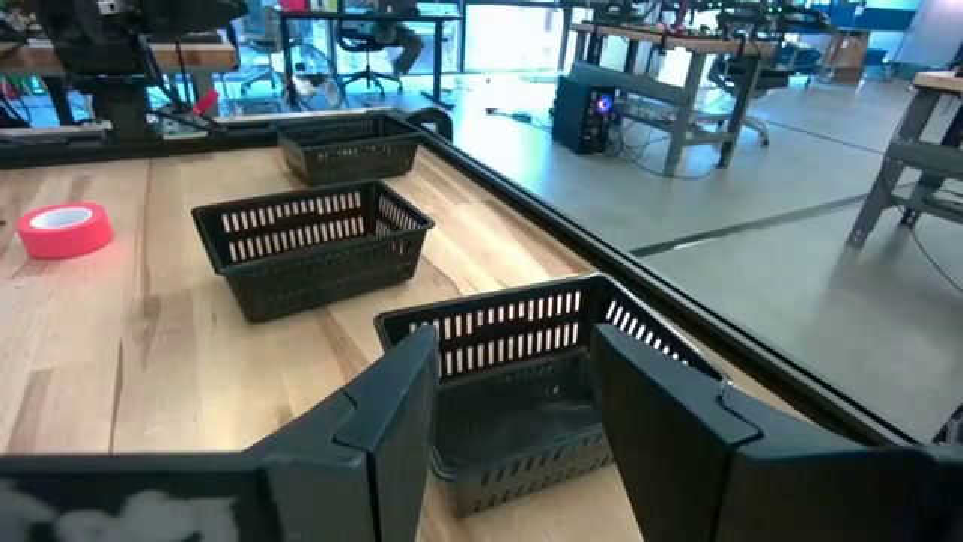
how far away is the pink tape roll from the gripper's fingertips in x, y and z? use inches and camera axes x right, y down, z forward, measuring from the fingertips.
(-13.6, -1.9, 11.2)
